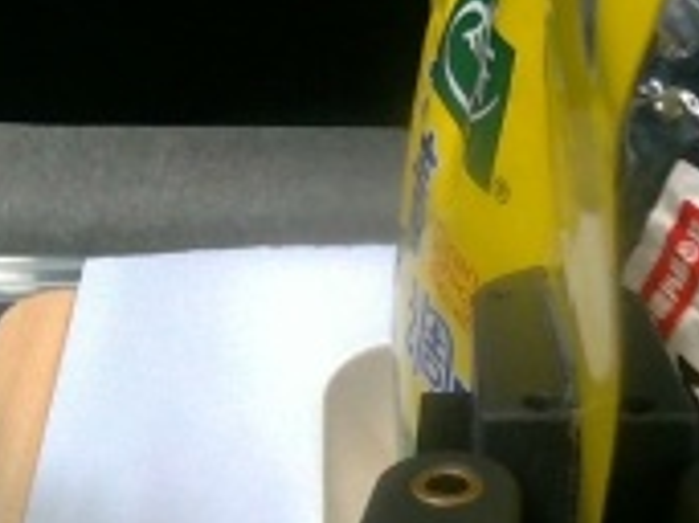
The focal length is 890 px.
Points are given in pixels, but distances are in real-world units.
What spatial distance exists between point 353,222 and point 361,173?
4.76 inches

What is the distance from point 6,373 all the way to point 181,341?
0.281ft

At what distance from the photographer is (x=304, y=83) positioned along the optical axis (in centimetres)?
132.5

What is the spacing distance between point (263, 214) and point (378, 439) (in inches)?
46.99

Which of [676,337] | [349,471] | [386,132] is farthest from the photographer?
[386,132]

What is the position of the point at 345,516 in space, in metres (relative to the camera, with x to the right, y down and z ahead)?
(-0.001, 0.073, 0.253)

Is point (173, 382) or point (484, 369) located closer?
point (484, 369)

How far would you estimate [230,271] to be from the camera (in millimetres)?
434

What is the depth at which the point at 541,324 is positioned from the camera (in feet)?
0.307

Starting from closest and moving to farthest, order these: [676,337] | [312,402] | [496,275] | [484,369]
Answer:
[484,369], [496,275], [676,337], [312,402]

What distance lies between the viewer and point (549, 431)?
0.077 m

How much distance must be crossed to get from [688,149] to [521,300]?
10.9 cm

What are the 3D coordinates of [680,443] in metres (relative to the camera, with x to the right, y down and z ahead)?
(0.030, 0.016, 0.076)

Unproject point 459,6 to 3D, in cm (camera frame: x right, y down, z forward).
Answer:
(1.5, -3.4, 11.9)

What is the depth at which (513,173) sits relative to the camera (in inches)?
4.23

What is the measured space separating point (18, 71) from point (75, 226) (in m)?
0.251

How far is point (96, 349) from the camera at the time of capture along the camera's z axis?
405 millimetres

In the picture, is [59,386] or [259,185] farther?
[259,185]

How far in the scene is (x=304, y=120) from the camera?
1.393 meters

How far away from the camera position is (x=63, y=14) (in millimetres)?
1241

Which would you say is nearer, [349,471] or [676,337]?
[676,337]

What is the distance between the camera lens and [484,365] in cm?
8.7

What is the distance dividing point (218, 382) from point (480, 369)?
12.21 inches
